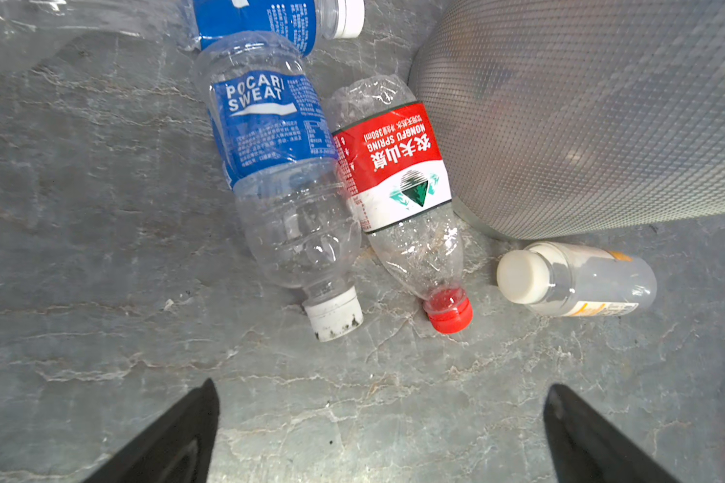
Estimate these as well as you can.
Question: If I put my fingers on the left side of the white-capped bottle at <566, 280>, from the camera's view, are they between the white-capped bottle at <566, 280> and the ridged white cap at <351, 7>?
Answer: yes

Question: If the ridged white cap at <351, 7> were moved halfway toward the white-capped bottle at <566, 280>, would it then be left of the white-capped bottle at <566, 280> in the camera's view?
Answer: yes

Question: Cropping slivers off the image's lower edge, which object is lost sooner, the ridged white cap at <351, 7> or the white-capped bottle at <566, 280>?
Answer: the white-capped bottle

